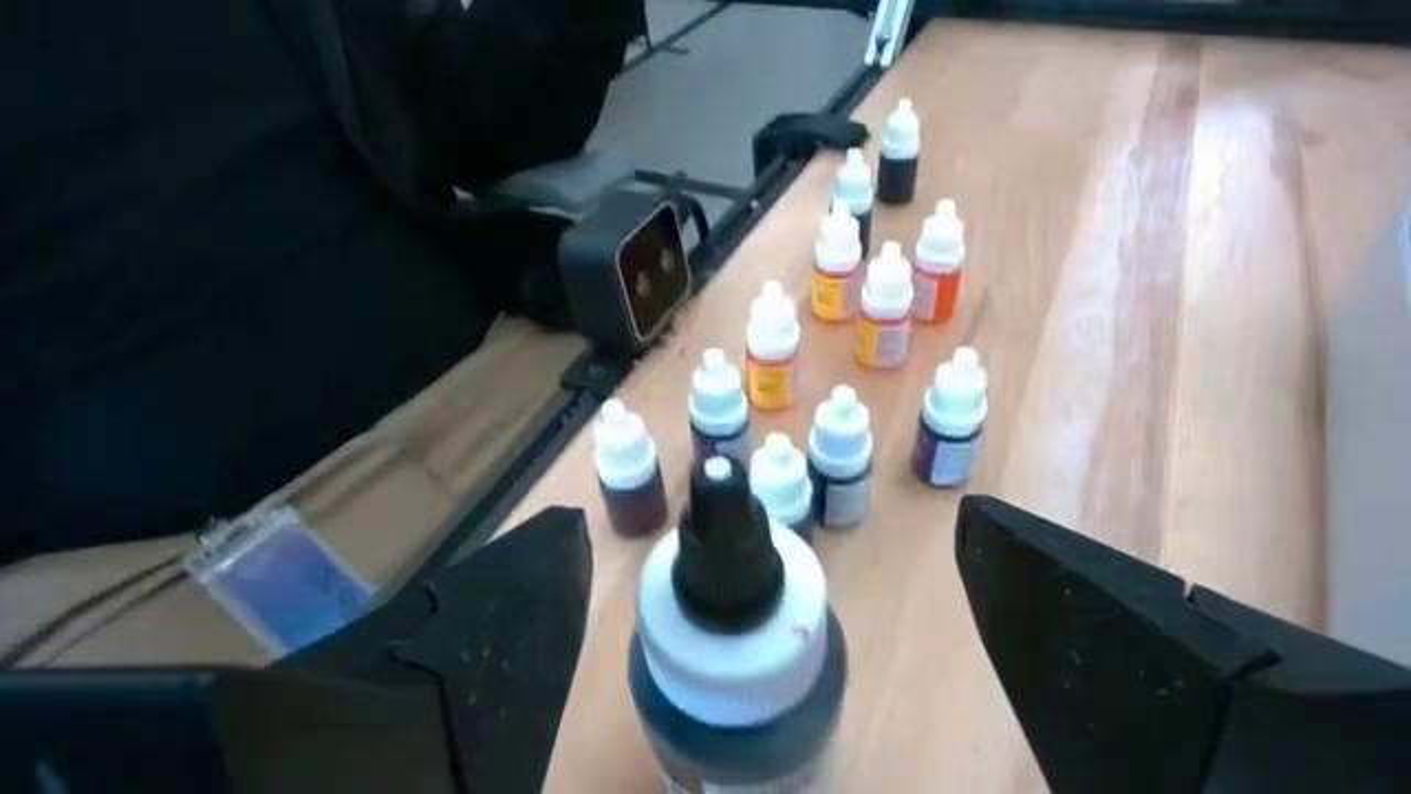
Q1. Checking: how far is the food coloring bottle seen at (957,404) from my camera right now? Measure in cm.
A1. Roughly 20.5 cm from the viewpoint.

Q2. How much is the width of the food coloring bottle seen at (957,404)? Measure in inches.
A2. roughly 0.7 in

